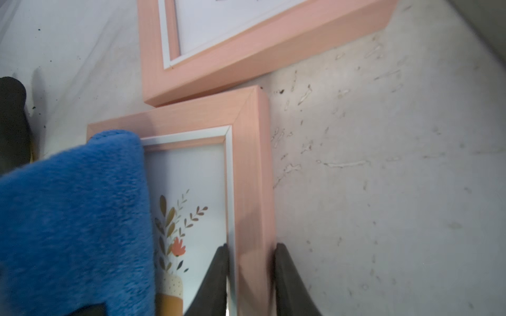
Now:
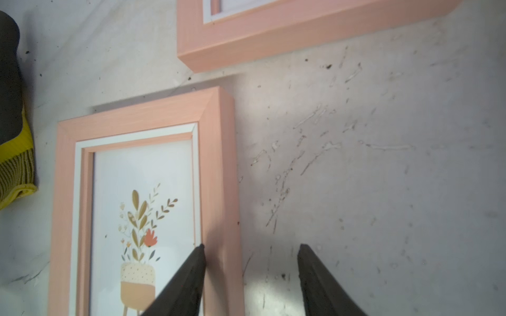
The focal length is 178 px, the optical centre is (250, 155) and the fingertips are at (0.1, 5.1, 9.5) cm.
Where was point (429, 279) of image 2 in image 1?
[401, 299]
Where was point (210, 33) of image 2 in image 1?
[169, 77]
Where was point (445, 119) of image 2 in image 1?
[396, 131]
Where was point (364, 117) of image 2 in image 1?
[319, 136]
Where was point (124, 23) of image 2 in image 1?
[107, 72]
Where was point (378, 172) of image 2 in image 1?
[338, 191]
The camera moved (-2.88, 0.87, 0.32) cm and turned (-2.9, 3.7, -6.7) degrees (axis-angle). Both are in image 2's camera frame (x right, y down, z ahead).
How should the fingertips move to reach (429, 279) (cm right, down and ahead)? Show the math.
In image 1: (401, 299)
Lens distortion: small
Without the rotation = (401, 299) rotated by (2.9, -3.7, 6.7) degrees = (362, 293)
Shift in x = 362 - 429 = -67 px
Pixels from centre = 362 - 250 = 112 px
Depth = (focal length * move right - pixels from centre * move ahead) / shift = (178 * (-2.88) - 112 * 0.32) / (-67) = (-512.64 - 35.84) / (-67) = -548.48 / (-67) = 8.2 cm
Right of the camera ~ 8.3 cm
Down from the camera ~ 5.3 cm
From the fingertips = (right, down, depth) - fingertips = (8.3, 5.3, 8.2) - (0.1, 5.1, 9.5) = (8.2, 0.2, -1.3) cm
Between the fingers? no
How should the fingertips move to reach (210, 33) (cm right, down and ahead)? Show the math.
In image 1: (169, 77)
Lens distortion: small
Without the rotation = (169, 77) rotated by (2.9, -3.7, 6.7) degrees = (163, 53)
Shift in x = 163 - 210 = -47 px
Pixels from centre = 163 - 250 = -87 px
Depth = (focal length * move right - pixels from centre * move ahead) / shift = (178 * (-2.88) - (-87) * 0.32) / (-47) = (-512.64 - (-27.84)) / (-47) = -484.8 / (-47) = 10.3 cm
Right of the camera ~ -2.3 cm
Down from the camera ~ -6.6 cm
From the fingertips = (right, down, depth) - fingertips = (-2.3, -6.6, 10.3) - (0.1, 5.1, 9.5) = (-2.4, -11.7, 0.8) cm
Between the fingers? no
